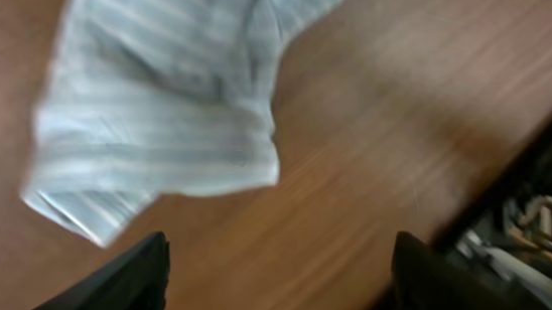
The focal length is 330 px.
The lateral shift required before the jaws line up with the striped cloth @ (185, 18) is five centimetres to the left.
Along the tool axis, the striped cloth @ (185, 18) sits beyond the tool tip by ten centimetres.
